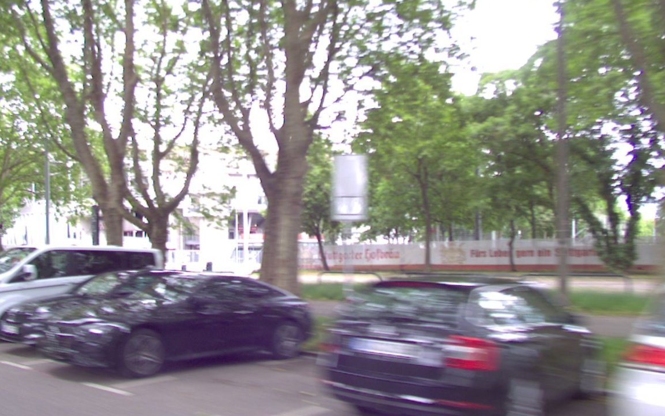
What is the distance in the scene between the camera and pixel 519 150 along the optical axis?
42.5m

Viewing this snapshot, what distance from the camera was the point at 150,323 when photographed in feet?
25.0

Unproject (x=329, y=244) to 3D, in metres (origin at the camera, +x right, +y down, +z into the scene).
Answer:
(-0.40, 3.67, 58.81)

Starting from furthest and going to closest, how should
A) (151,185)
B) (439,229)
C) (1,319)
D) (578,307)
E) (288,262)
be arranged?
(439,229) > (151,185) > (288,262) > (1,319) > (578,307)

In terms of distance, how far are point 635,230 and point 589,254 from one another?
4492 millimetres

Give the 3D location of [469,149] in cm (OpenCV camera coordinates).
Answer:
(966, -400, 4358)

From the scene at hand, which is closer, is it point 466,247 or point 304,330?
point 304,330

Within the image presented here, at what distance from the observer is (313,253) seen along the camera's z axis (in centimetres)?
5024

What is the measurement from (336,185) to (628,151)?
30926 mm

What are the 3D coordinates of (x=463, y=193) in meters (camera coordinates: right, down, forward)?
(9.36, -0.92, 44.06)

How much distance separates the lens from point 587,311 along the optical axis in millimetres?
7052

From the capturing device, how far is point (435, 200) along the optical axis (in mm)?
44582

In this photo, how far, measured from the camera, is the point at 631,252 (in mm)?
34475

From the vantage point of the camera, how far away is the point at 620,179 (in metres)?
35.5

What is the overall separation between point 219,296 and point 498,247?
111 feet

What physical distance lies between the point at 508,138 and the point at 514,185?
23.7 ft

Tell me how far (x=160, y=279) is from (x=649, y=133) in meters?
31.5

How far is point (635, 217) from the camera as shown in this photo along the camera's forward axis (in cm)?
3380

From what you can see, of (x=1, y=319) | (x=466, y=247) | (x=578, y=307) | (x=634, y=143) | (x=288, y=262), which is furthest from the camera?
(x=466, y=247)

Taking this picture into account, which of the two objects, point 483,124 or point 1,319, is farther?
point 483,124

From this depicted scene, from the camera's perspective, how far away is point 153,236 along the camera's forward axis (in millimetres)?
26615

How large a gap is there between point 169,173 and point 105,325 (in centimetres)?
2281

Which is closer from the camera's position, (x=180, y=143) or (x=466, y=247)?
(x=180, y=143)
